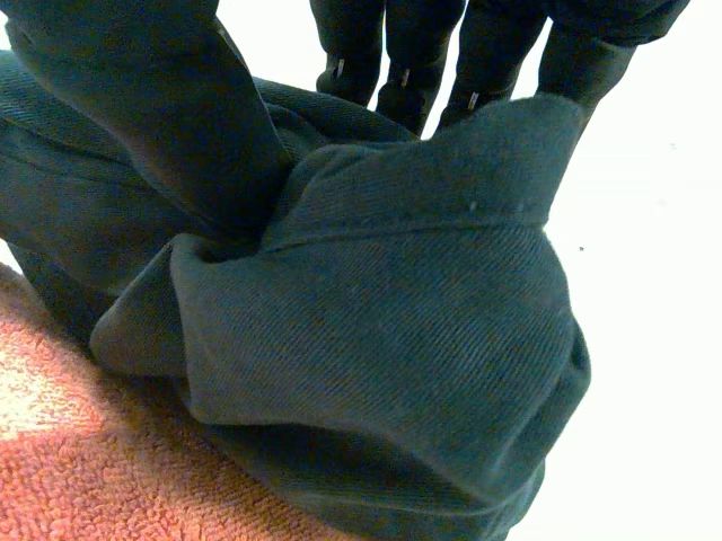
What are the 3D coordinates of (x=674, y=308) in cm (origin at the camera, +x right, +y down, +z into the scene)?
(34.6, 4.5, 48.1)

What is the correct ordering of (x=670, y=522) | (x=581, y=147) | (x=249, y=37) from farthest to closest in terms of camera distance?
(x=249, y=37), (x=581, y=147), (x=670, y=522)

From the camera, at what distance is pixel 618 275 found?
1.632ft

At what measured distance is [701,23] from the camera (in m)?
0.549

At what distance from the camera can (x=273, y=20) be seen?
0.638 m

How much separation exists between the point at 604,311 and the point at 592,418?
0.383ft

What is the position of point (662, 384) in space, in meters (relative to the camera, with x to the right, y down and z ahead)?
(0.325, 0.126, 0.468)

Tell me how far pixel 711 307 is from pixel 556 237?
0.174 metres

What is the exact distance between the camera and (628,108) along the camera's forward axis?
53.7 cm

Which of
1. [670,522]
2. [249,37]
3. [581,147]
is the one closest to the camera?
[670,522]

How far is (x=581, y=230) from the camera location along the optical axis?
515 millimetres

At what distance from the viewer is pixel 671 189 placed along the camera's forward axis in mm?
509

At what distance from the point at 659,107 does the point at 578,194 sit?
0.149 meters

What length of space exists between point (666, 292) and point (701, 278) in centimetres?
4.0

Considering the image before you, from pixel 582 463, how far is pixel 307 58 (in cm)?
60.5

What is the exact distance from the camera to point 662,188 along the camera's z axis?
1.675 feet

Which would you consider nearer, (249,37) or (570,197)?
(570,197)

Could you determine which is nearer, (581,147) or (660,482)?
(660,482)

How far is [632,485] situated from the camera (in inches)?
17.82

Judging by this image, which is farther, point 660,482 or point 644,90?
point 644,90

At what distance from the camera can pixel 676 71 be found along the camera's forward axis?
539mm

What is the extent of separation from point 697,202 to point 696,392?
0.695 feet

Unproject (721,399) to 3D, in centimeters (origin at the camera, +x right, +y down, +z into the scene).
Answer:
(37.7, 13.8, 45.6)
